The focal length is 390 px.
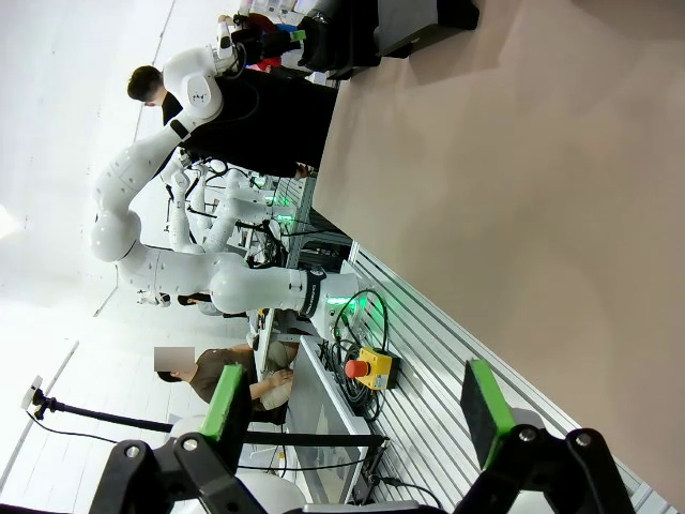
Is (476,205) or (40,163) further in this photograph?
(40,163)

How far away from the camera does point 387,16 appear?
0.571 m

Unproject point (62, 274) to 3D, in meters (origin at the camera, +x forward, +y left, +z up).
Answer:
(4.057, 3.607, -0.125)

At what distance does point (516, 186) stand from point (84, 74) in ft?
16.700

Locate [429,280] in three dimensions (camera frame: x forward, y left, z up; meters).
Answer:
(0.491, -0.112, -0.019)

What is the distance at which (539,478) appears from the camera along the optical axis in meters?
0.091

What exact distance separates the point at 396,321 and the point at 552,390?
566 mm

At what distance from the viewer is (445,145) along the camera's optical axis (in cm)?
50.2

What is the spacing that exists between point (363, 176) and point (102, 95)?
14.892 feet

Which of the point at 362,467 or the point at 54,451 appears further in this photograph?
the point at 54,451

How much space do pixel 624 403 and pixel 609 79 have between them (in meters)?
0.263

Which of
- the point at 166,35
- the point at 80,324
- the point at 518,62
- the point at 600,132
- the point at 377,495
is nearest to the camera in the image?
the point at 600,132

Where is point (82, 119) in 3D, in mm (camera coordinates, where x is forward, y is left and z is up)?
(3689, 3140, 1754)

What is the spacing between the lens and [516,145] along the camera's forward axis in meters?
0.368

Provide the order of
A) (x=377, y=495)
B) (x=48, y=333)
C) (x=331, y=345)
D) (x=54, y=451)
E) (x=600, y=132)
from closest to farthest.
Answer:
(x=600, y=132)
(x=377, y=495)
(x=331, y=345)
(x=54, y=451)
(x=48, y=333)

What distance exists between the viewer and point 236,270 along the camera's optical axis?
36.57 inches

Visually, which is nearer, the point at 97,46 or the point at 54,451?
the point at 54,451

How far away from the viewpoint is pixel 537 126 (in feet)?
1.109

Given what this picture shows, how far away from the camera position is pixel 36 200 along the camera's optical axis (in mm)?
3692

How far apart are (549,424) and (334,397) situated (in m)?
0.628

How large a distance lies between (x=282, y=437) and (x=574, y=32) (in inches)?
28.61

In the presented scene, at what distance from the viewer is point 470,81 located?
460mm

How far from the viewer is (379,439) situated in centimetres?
70.4
